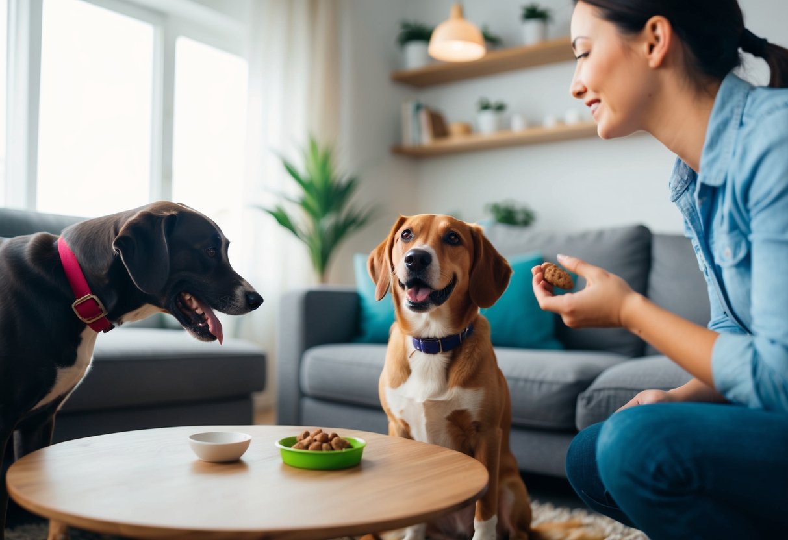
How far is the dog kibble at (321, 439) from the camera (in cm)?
110.8
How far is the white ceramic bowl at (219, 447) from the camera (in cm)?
109.4
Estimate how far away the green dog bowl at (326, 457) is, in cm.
107.3
